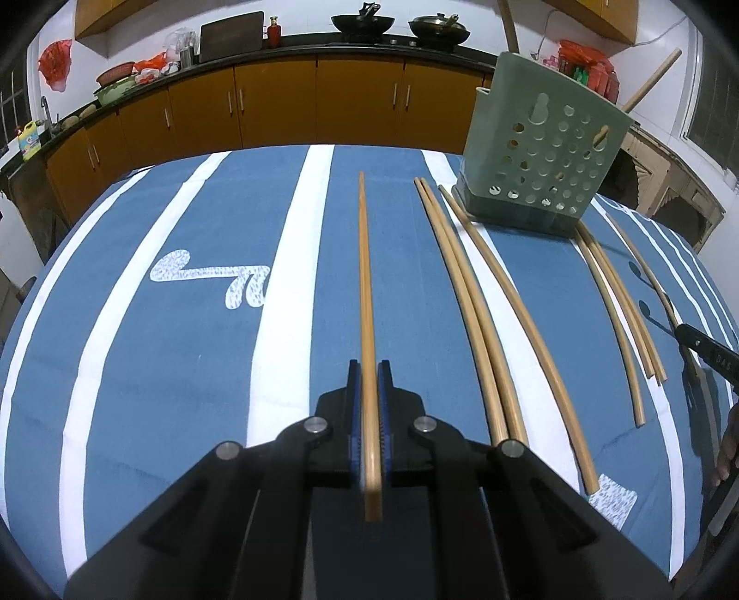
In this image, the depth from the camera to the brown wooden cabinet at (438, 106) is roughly 1.080 m.
